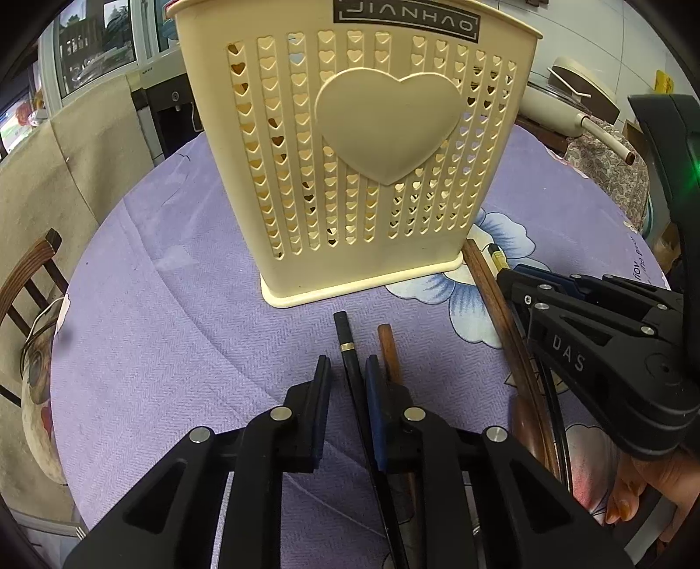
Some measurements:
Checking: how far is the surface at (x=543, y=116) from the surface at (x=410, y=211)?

0.747 m or so.

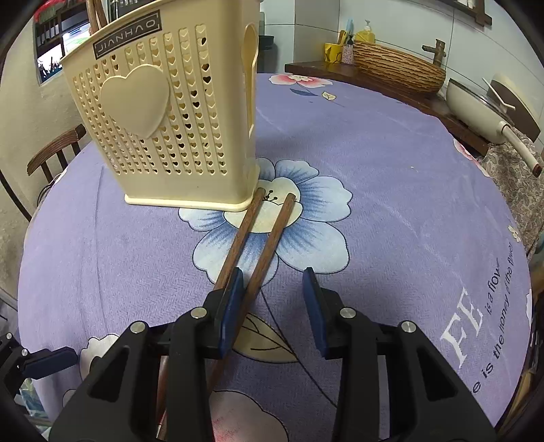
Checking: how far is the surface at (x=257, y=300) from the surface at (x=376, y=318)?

0.075 m or so.

